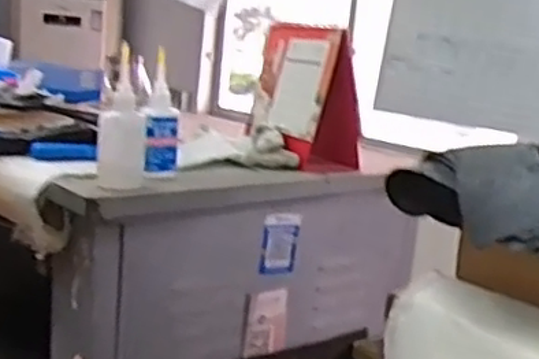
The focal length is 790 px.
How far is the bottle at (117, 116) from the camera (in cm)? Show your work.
Endpoints: (124, 43), (118, 189)
True span ≈ 14.1 cm
Apparent span = √((124 − 118)² + (189 − 43)²) = 146 px
Distance from the camera = focal length × true span ÷ apparent span = 790 × 14.1 ÷ 146 = 76.3 cm
